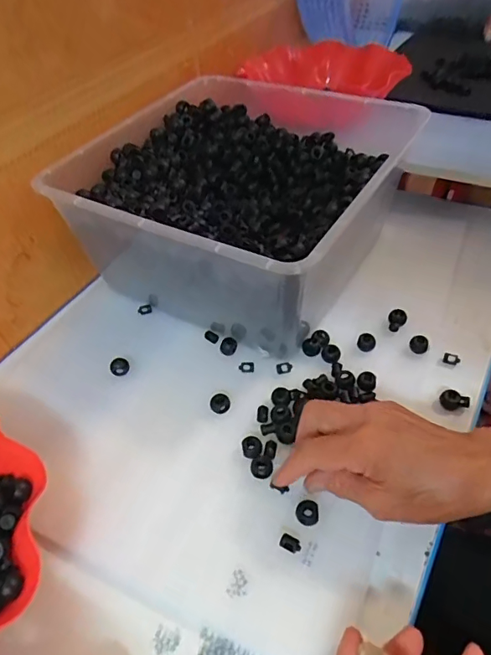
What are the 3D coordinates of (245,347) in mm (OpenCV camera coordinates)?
(0, 19, 465)

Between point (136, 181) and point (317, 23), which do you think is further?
point (317, 23)

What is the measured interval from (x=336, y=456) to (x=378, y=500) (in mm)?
38

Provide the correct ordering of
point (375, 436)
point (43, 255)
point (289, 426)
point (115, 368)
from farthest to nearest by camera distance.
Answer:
point (43, 255) > point (115, 368) > point (289, 426) > point (375, 436)

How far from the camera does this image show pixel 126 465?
40.8 cm

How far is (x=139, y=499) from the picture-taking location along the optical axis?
390 millimetres

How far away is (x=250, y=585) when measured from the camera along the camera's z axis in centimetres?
32.7

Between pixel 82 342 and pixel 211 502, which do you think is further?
pixel 82 342

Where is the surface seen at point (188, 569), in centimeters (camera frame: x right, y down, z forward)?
(-4.1, 17.7, 34.8)

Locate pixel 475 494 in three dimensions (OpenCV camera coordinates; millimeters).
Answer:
(139, 101, 288)

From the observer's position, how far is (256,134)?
0.58 metres

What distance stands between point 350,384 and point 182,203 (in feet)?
0.82

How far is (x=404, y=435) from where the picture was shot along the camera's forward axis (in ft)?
0.96

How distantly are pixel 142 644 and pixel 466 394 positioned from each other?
324 millimetres

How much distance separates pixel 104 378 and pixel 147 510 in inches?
5.38

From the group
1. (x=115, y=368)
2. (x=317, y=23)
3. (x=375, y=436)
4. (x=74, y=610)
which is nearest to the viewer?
(x=375, y=436)

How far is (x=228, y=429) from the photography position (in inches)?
16.41

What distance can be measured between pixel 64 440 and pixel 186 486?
0.389 feet

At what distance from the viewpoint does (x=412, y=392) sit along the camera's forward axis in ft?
1.43

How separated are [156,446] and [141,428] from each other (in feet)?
0.08

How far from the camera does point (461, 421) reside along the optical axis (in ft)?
1.34

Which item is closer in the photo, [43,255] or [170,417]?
[170,417]

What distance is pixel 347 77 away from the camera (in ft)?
2.46
